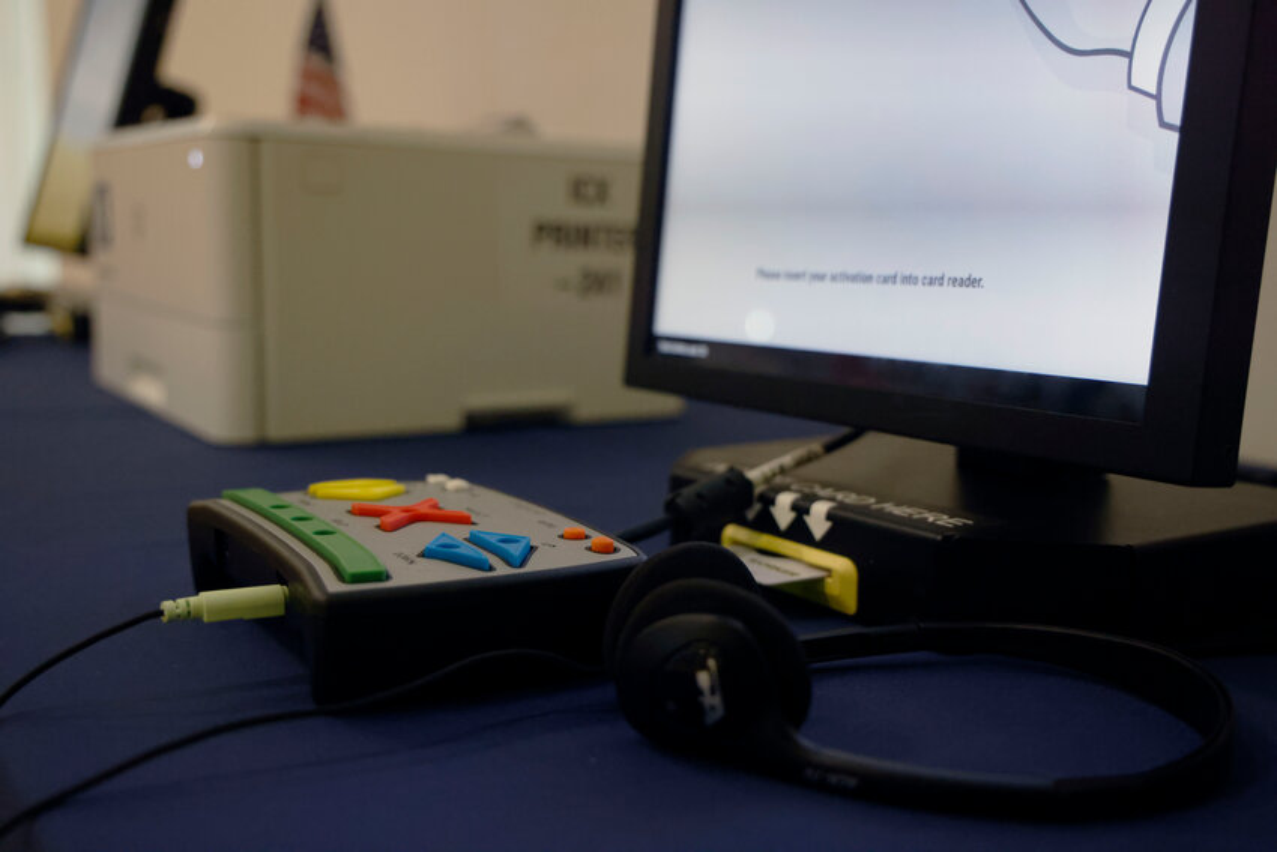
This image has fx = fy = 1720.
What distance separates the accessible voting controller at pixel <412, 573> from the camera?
52.2 cm
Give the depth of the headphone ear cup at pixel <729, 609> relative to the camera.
46.8 cm
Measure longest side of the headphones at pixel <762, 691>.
17.2 cm
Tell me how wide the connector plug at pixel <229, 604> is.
0.9 cm
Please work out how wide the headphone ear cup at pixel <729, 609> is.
5.0 cm
